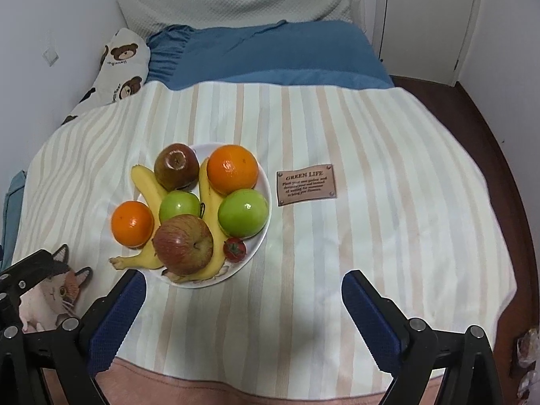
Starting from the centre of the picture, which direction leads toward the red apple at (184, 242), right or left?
left
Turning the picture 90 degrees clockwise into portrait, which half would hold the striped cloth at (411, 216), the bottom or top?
bottom
